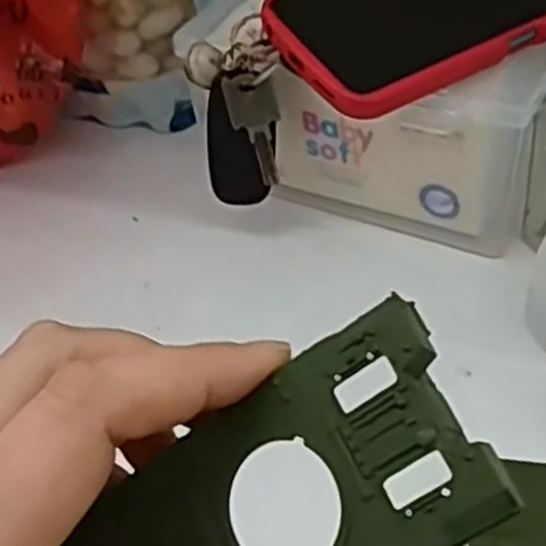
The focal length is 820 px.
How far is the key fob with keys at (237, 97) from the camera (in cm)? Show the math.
Edges: (232, 27), (270, 190)
True span ≈ 8.0 cm
Span in the image = √((270 − 232)² + (190 − 27)²) = 167 px
Depth = focal length × true span ÷ span in the image = 820 × 8.0 ÷ 167 = 39.3 cm
